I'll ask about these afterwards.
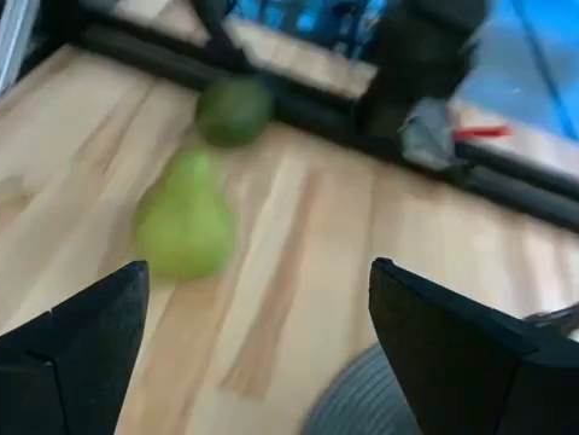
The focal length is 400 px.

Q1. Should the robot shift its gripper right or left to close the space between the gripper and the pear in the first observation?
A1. left

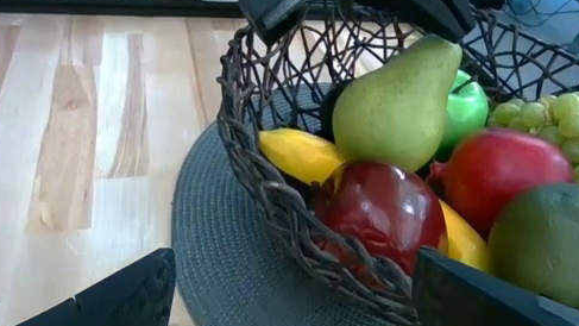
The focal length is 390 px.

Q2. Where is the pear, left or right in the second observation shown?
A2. right

